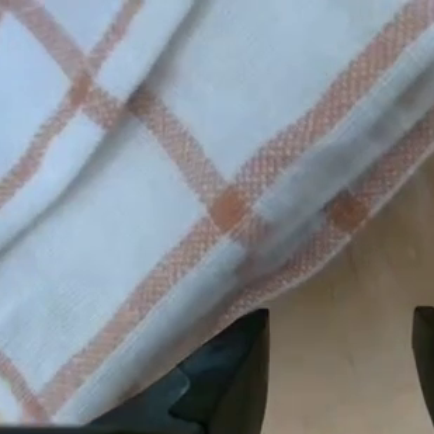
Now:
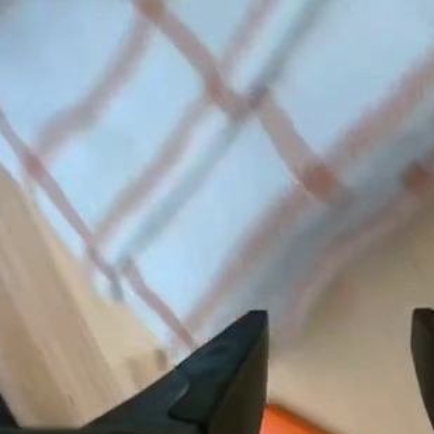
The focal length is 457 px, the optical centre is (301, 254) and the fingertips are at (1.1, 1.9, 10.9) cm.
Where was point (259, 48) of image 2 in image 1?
[140, 40]
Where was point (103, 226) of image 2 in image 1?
out of view
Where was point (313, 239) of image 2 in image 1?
[222, 285]
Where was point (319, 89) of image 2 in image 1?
[223, 100]
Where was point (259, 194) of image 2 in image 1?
[151, 227]
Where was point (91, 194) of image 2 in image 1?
out of view
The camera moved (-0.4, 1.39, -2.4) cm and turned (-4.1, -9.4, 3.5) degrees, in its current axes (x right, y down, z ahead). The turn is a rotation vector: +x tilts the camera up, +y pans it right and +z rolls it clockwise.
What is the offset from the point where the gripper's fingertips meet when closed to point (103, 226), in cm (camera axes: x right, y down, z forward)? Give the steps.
Same point in image 1: out of view, so can't triangulate
Depth by eye ≈ 19.4 cm
Right of the camera = (x − centre x) × depth ÷ focal length = (103 − 301) × 19.4 ÷ 457 = -8.4 cm
Down from the camera = (y − centre y) × depth ÷ focal length = (226 − 254) × 19.4 ÷ 457 = -1.2 cm
Offset = (right, down, depth) − fingertips = (-8.4, -1.2, 19.4) − (1.1, 1.9, 10.9) = (-9.5, -3.1, 8.5) cm
Between the fingers? no
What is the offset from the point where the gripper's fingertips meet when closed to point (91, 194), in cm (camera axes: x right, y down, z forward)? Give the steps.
Same point in image 1: out of view, so can't triangulate
Depth by eye ≈ 19.1 cm
Right of the camera = (x − centre x) × depth ÷ focal length = (91 − 301) × 19.1 ÷ 457 = -8.8 cm
Down from the camera = (y − centre y) × depth ÷ focal length = (194 − 254) × 19.1 ÷ 457 = -2.5 cm
Offset = (right, down, depth) − fingertips = (-8.8, -2.5, 19.1) − (1.1, 1.9, 10.9) = (-9.9, -4.4, 8.2) cm
Between the fingers? no
